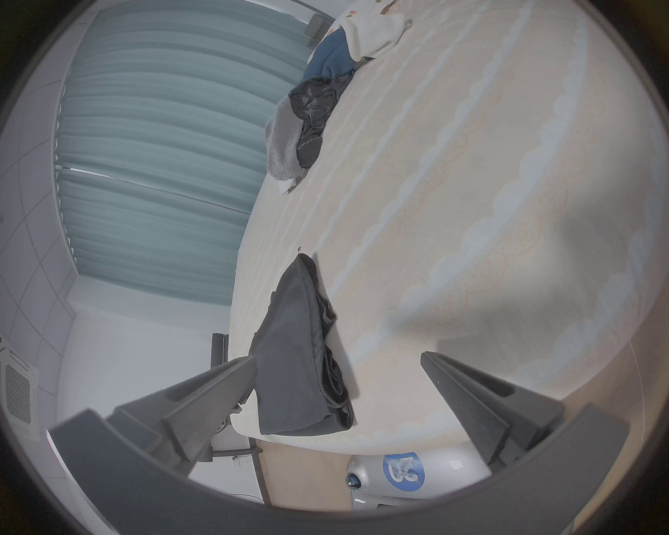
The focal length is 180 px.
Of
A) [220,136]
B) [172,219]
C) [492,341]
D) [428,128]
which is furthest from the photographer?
[172,219]

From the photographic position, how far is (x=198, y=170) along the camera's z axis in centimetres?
118.4

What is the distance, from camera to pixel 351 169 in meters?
0.217

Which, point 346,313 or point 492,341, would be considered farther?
point 346,313

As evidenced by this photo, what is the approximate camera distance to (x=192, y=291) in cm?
206.7

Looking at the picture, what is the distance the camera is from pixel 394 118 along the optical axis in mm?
164

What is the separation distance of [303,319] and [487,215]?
0.635 ft

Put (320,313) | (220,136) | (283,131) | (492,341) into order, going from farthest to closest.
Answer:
(220,136)
(283,131)
(320,313)
(492,341)

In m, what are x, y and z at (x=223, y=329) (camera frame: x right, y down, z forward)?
(-1.552, 0.866, 2.233)

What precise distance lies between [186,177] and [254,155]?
635mm

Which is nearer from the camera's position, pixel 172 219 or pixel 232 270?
pixel 172 219

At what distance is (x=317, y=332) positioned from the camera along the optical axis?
0.578 ft

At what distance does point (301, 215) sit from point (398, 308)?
0.262 metres

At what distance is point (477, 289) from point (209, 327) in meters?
2.843

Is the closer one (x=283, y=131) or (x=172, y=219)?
(x=283, y=131)

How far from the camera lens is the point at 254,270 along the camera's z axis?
62.9 cm

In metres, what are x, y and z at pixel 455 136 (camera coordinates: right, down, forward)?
(0.094, -0.101, 0.104)

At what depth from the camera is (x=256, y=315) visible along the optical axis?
0.483 metres

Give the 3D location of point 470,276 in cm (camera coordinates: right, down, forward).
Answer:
(7.8, 0.5, 8.8)

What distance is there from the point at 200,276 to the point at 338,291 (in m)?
2.431

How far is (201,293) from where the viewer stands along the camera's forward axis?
2.147 meters

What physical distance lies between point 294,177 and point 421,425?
43.4cm

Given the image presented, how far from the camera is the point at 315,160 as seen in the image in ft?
1.129
